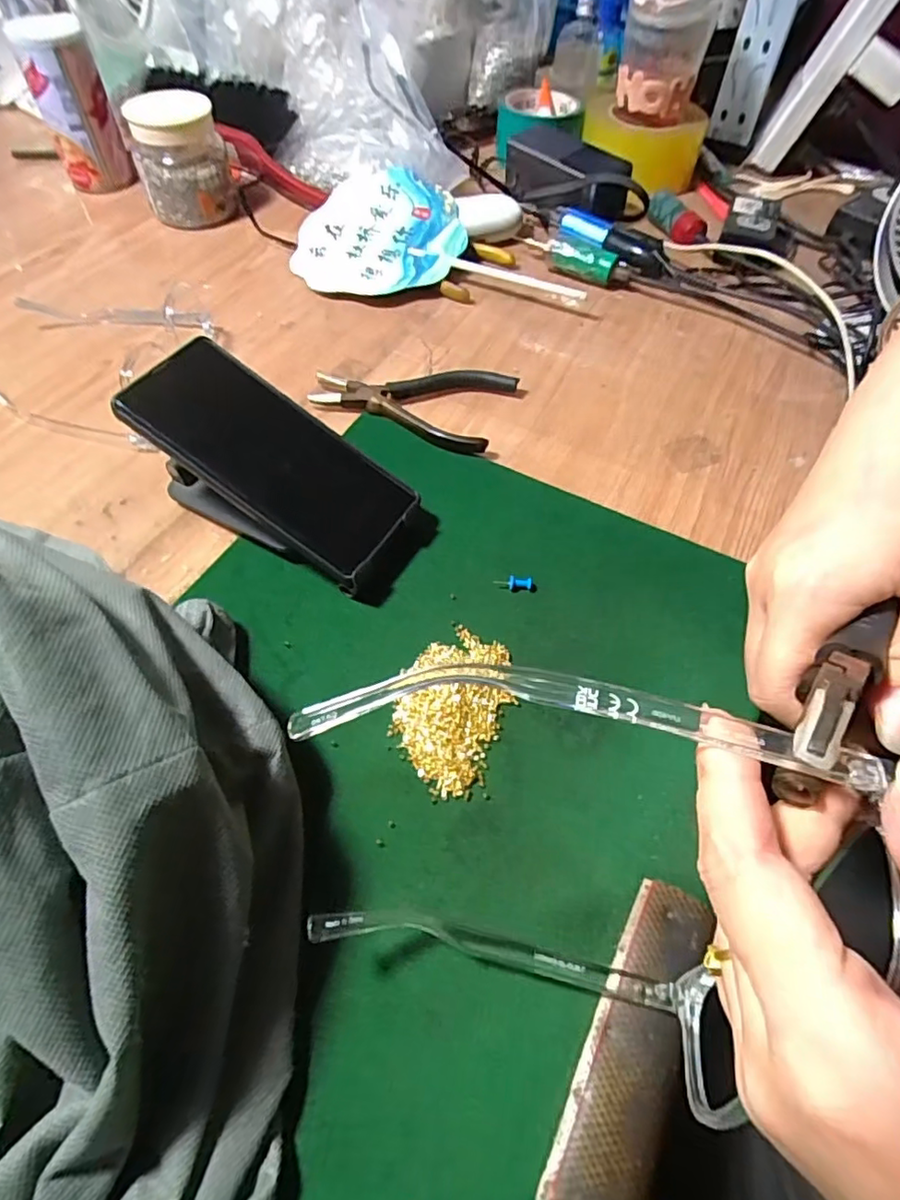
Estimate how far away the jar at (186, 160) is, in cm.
56.6
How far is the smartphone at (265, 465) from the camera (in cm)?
36.3
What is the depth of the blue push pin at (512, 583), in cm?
34.4
